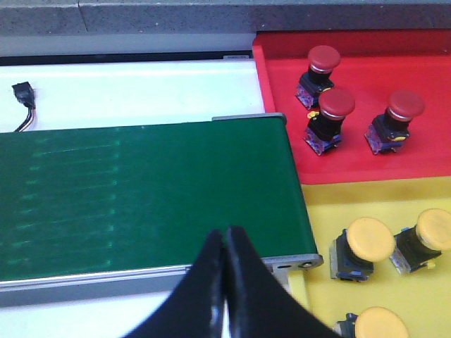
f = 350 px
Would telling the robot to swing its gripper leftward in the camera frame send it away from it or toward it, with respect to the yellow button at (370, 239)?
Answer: away from it
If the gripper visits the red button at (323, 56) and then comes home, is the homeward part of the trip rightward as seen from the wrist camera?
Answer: no
